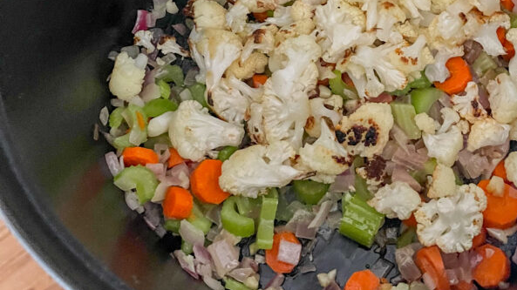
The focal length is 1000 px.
Query: Can you estimate how far the chopped celery near x=267, y=220 is from the cauliflower floret near x=257, y=170? No need to be exact.
Result: around 3 centimetres
Query: Measure pixel x=279, y=148 to the diced carrot near x=434, y=268, straight line. No need to be exact.
Result: around 9 centimetres
Query: Please report the distance between the lens and the cauliflower floret near x=257, y=170. No need to be exact.
Result: around 45 centimetres
Query: Let me know the depth of the chopped celery near x=267, y=220. No need to be exact.
Result: around 46 centimetres
Query: Looking at this photo, what's the depth of the diced carrot near x=434, y=268? No need to be exact.
Result: around 44 centimetres
Query: Now find how far pixel x=289, y=16 is from pixel x=445, y=100. No need to be exact.
Result: around 9 centimetres
